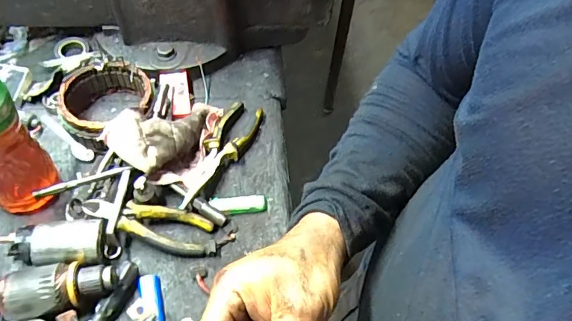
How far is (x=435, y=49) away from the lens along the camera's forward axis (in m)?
0.38

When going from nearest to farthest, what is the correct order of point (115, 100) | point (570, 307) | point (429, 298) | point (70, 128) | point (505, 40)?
point (570, 307), point (505, 40), point (429, 298), point (70, 128), point (115, 100)

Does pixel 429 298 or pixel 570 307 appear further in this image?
pixel 429 298

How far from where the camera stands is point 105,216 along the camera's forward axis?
0.53m

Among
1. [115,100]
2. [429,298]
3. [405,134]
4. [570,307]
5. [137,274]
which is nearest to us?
[570,307]

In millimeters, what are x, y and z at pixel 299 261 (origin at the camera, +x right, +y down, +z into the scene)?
(10, 71, 311)

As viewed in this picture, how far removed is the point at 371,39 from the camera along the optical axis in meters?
2.05

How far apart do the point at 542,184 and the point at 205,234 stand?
1.408ft

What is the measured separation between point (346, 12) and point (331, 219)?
0.54 meters

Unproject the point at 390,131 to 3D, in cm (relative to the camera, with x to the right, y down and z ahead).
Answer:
(9.6, -2.6, 40.8)

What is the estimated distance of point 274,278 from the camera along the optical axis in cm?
30.0

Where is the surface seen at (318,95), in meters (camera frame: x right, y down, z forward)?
(0.069, -0.137, 0.945)

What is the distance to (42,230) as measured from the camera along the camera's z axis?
49.9 centimetres

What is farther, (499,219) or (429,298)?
(429,298)

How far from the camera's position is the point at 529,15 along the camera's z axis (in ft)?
0.80

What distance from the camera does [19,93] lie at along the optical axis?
64.4cm

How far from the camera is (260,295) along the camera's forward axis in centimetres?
29.6

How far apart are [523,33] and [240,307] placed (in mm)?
235

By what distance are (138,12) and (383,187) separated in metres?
0.48

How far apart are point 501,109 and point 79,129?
50.9cm

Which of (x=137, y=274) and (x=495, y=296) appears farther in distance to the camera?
(x=137, y=274)

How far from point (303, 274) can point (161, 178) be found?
0.32 m

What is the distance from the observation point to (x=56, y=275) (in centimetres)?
46.9
